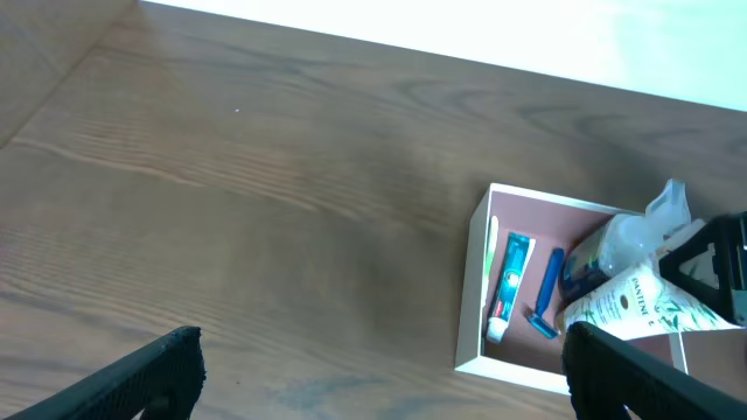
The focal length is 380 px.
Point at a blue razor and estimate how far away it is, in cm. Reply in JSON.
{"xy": [538, 322], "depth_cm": 43.3}
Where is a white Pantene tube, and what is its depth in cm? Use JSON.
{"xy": [636, 307], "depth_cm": 31.5}
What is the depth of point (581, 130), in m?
0.59
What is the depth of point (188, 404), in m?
0.09
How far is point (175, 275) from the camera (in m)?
0.45
